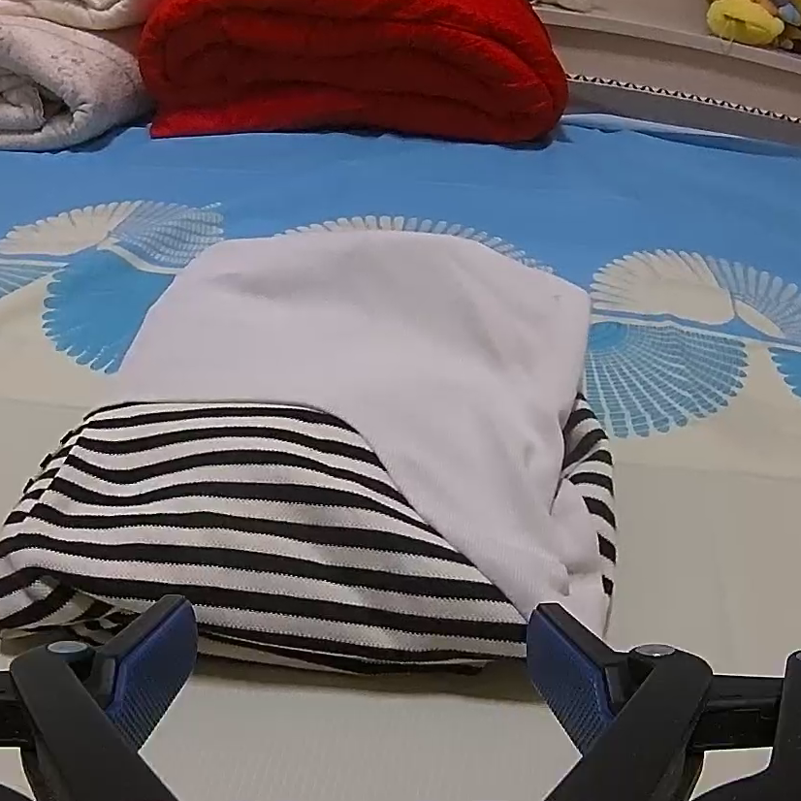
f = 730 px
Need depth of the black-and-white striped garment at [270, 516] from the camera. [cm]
About 29.8 centimetres.
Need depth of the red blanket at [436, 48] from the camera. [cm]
About 83.1 centimetres.
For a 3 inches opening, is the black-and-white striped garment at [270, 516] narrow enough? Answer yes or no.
No.
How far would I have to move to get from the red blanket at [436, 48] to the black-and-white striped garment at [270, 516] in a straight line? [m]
About 0.767 metres.
